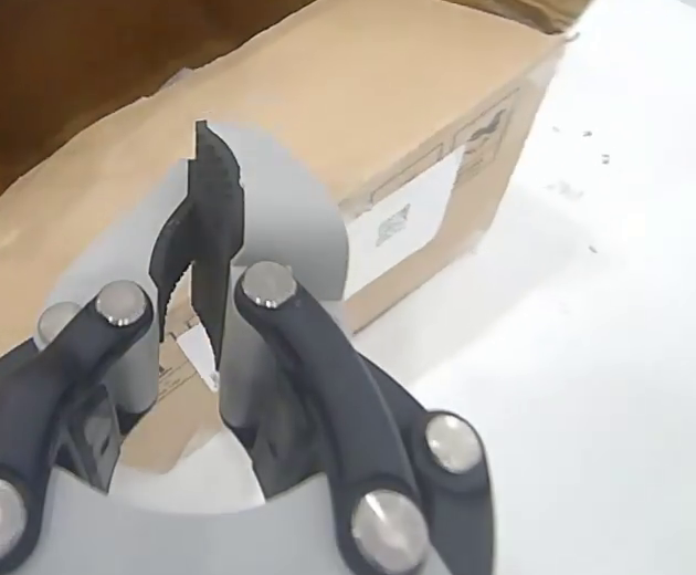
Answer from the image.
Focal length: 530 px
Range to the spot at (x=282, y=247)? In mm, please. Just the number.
98
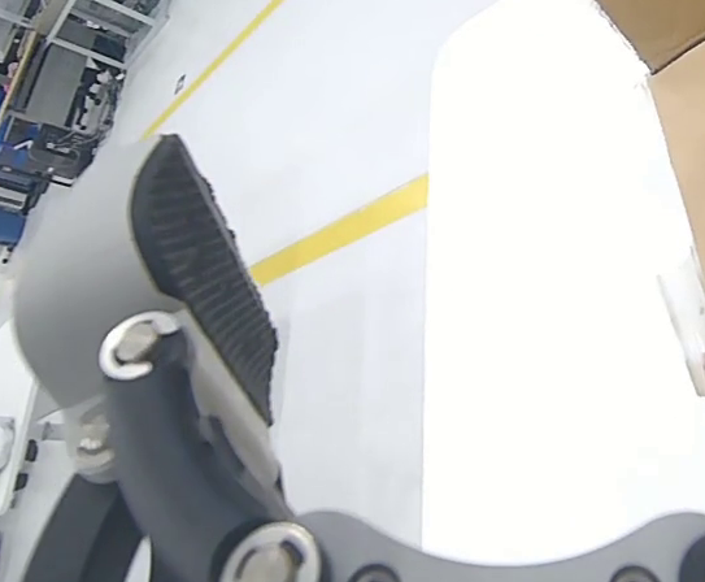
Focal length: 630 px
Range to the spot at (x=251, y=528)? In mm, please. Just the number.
78
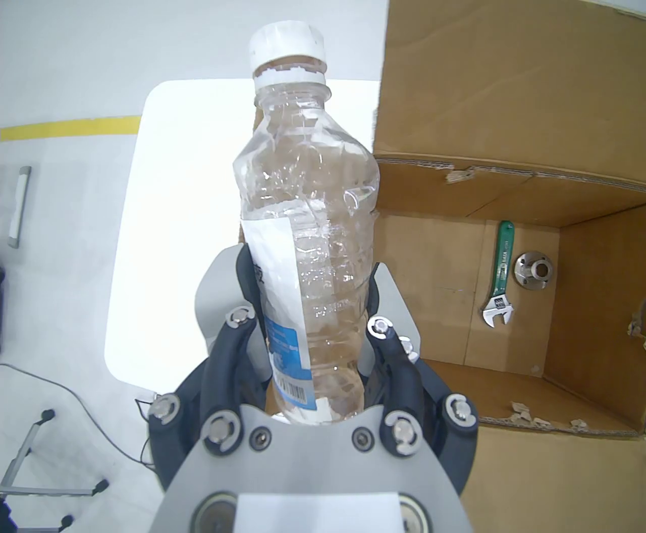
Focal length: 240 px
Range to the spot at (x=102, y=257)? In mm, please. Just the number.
1127
